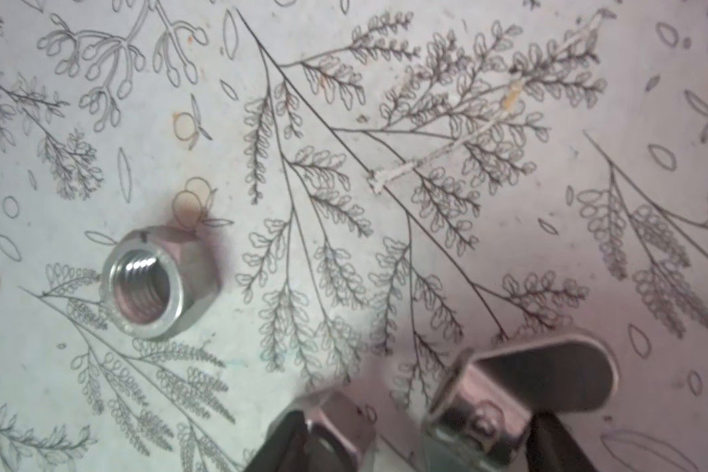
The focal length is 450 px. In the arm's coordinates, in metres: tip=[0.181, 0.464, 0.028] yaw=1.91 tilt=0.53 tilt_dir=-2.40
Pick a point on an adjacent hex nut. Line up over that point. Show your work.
Adjacent hex nut: pixel (340, 434)
Spot straight below the gripper: (427, 409)
Error right in the picture: about -0.018 m
Error up in the picture: about -0.002 m
Picture right, in the arm's axes = (cos(yaw), sin(yaw)) = (cos(1.91), sin(1.91)) = (-0.333, 0.943)
Picture up, in the arm's axes = (-sin(yaw), cos(yaw)) = (-0.943, -0.333)
Move = error right * picture right + error up * picture up = -0.018 * (-0.333, 0.943) + (-0.002) * (-0.943, -0.333) = (0.008, -0.016) m
Target = tip + move = (0.181, 0.464) + (0.008, -0.016) = (0.189, 0.448) m
Distance to move = sqrt(0.008^2 + (-0.016)^2) = 0.018 m
Lined up already (within 0.02 m)? 0.018 < 0.02, so yes
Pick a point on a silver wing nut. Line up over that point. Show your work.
Silver wing nut: pixel (484, 431)
Spot straight below the gripper: (427, 409)
Error right in the picture: about 0.014 m
Error up in the picture: about 0.004 m
Picture right, in the arm's axes = (cos(yaw), sin(yaw)) = (cos(1.91), sin(1.91)) = (-0.333, 0.943)
Picture up, in the arm's axes = (-sin(yaw), cos(yaw)) = (-0.943, -0.333)
Move = error right * picture right + error up * picture up = 0.014 * (-0.333, 0.943) + 0.004 * (-0.943, -0.333) = (-0.008, 0.012) m
Target = tip + move = (0.181, 0.464) + (-0.008, 0.012) = (0.173, 0.476) m
Distance to move = sqrt((-0.008)^2 + 0.012^2) = 0.014 m
Lined up already (within 0.02 m)? 0.014 < 0.02, so yes
